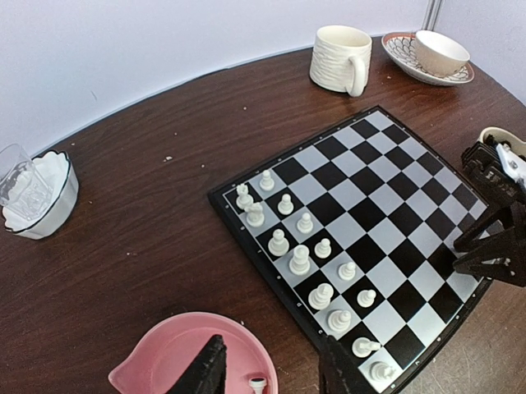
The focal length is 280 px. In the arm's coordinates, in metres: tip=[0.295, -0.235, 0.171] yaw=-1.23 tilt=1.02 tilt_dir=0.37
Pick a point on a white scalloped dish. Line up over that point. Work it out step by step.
White scalloped dish: pixel (55, 167)
Going straight down, the gripper lands at: (279, 360)
Gap right in the picture ≈ -0.330 m
Gap up in the picture ≈ 0.216 m
Picture right, in the arm's axes = (cos(yaw), sin(yaw)) = (cos(-1.23), sin(-1.23)) = (0.334, -0.942)
Picture up, in the arm's axes = (-sin(yaw), cos(yaw)) = (0.942, 0.334)
Move = gap right · picture right + gap up · picture up = -0.330 · (0.334, -0.942) + 0.216 · (0.942, 0.334) = (0.093, 0.383) m
New position = tip + move = (0.295, -0.235) + (0.093, 0.383) = (0.388, 0.148) m
Length of the move = √(0.093² + 0.383²) = 0.394 m
Lined up to begin with (within 0.02 m)? 0.394 ≥ 0.02, so no
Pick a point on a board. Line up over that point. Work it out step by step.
Board: pixel (389, 204)
Going straight down, the gripper lands at: (279, 360)
Gap right in the picture ≈ 0.122 m
Gap up in the picture ≈ 0.154 m
Picture right, in the arm's axes = (cos(yaw), sin(yaw)) = (cos(-1.23), sin(-1.23)) = (0.334, -0.942)
Picture up, in the arm's axes = (-sin(yaw), cos(yaw)) = (0.942, 0.334)
Move = gap right · picture right + gap up · picture up = 0.122 · (0.334, -0.942) + 0.154 · (0.942, 0.334) = (0.186, -0.063) m
New position = tip + move = (0.295, -0.235) + (0.186, -0.063) = (0.481, -0.298) m
Length of the move = √(0.186² + (-0.063)²) = 0.196 m
Lined up to begin with (within 0.02 m)? 0.196 ≥ 0.02, so no
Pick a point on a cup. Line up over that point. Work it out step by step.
Cup: pixel (340, 61)
Going straight down, the gripper lands at: (279, 360)
Gap right in the picture ≈ 0.096 m
Gap up in the picture ≈ 0.379 m
Picture right, in the arm's axes = (cos(yaw), sin(yaw)) = (cos(-1.23), sin(-1.23)) = (0.334, -0.942)
Picture up, in the arm's axes = (-sin(yaw), cos(yaw)) = (0.942, 0.334)
Move = gap right · picture right + gap up · picture up = 0.096 · (0.334, -0.942) + 0.379 · (0.942, 0.334) = (0.389, 0.036) m
New position = tip + move = (0.295, -0.235) + (0.389, 0.036) = (0.684, -0.199) m
Length of the move = √(0.389² + 0.036²) = 0.391 m
Lined up to begin with (within 0.02 m)? 0.391 ≥ 0.02, so no
